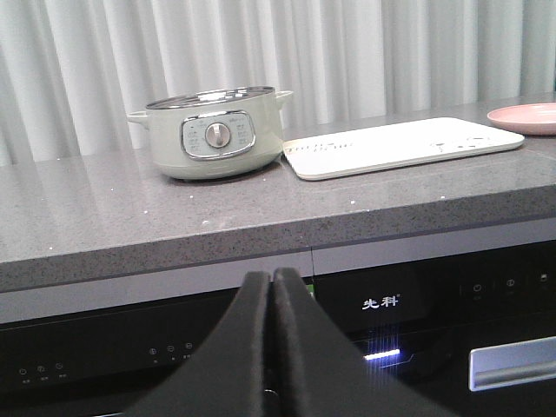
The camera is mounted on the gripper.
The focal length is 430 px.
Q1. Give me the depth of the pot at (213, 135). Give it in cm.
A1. 67.2

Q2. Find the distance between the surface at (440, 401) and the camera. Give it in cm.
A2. 64.9

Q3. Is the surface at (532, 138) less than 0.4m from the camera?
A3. no

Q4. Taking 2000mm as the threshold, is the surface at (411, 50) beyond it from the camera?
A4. no

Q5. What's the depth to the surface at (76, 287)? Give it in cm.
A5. 54.4

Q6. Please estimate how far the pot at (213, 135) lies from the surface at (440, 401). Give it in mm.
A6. 527

